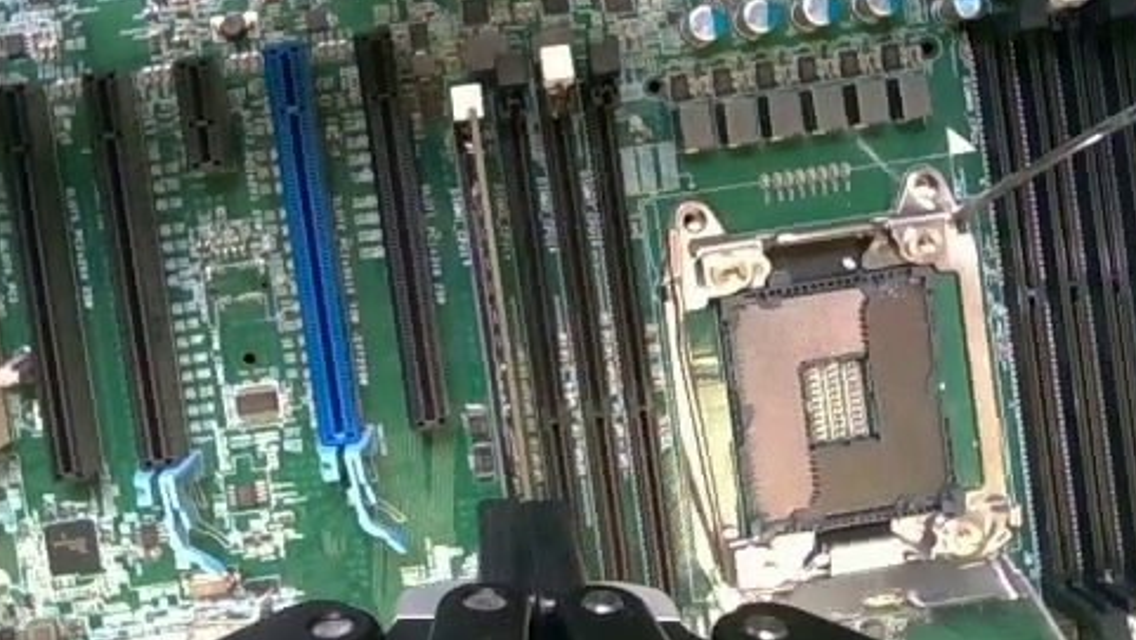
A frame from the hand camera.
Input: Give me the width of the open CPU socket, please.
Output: About 3.1 in.
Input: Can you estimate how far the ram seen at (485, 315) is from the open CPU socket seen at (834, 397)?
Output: About 3.4 in apart.
